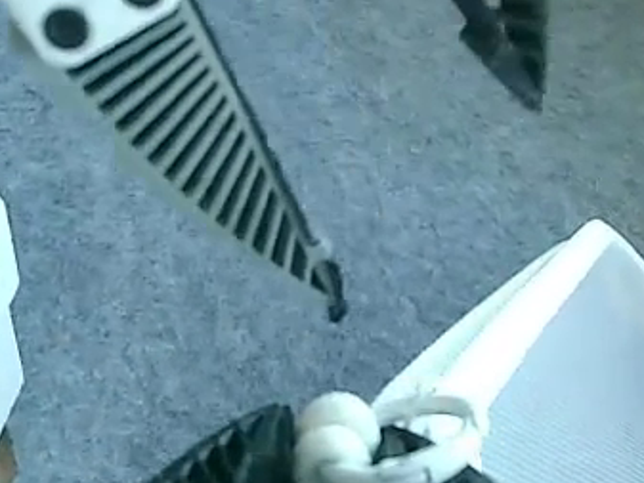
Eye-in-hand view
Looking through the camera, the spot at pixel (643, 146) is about forty-three centimetres away.
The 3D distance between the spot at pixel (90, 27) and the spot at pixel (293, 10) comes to thirty-five centimetres.
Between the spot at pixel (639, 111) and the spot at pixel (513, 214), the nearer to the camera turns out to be the spot at pixel (513, 214).
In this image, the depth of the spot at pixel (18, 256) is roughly thirty-two centimetres.
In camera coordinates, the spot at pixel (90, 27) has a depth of eleven centimetres.
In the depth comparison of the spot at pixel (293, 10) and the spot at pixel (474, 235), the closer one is the spot at pixel (474, 235).
